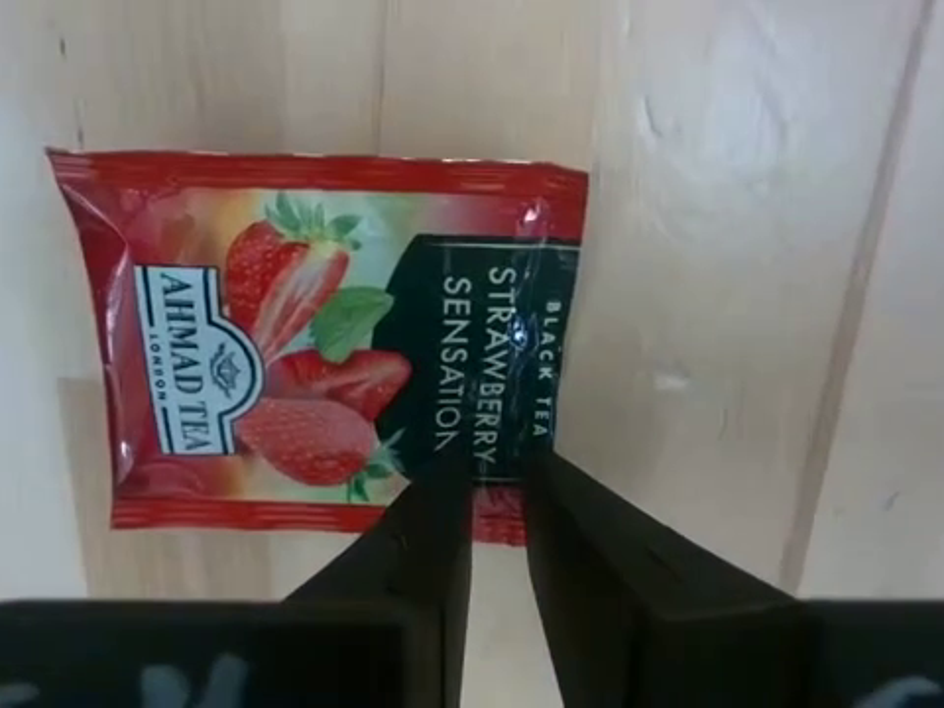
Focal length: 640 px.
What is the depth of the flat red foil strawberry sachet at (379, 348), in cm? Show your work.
Physical span ≈ 6.5 cm
Opposite edges: (101, 339), (560, 355)
Span in pixels = √((560 - 101)² + (355 - 339)²) = 459 px
Distance from the camera = focal length × physical span / span in pixels = 640 × 6.5 / 459 = 9.1 cm
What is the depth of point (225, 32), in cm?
9.1
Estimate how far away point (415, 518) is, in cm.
7.7
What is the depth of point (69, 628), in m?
0.04
